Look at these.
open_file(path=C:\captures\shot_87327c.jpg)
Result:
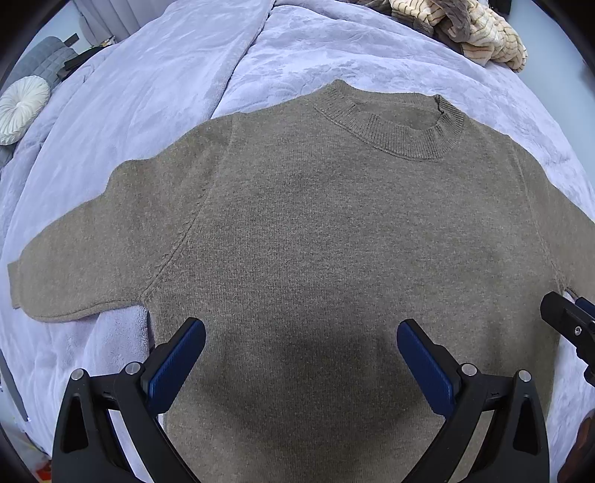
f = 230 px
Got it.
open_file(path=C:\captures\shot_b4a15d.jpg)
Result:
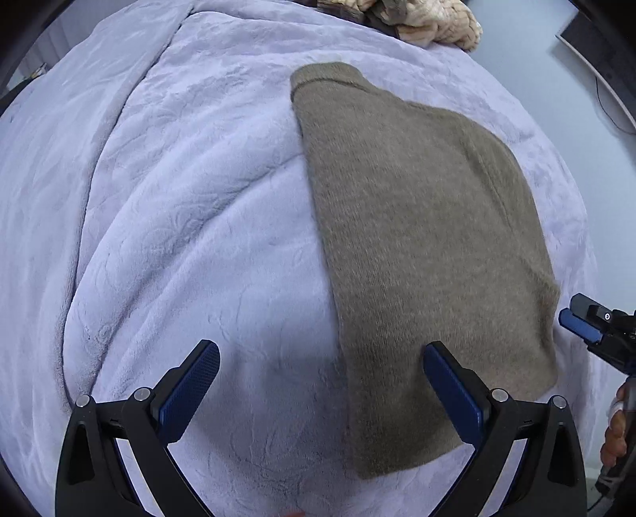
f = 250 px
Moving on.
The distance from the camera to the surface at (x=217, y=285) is 14 centimeters.
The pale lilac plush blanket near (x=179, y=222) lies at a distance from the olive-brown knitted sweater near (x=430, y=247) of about 16 centimeters.
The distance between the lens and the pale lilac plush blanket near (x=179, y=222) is 15 centimeters.
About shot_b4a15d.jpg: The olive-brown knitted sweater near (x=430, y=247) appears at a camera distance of 13 centimeters.
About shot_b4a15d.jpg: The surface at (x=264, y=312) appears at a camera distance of 14 centimeters.
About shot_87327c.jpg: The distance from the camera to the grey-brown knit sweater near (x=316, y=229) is 16 centimeters.
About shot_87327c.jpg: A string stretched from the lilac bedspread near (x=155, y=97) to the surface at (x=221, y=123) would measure 15 centimeters.
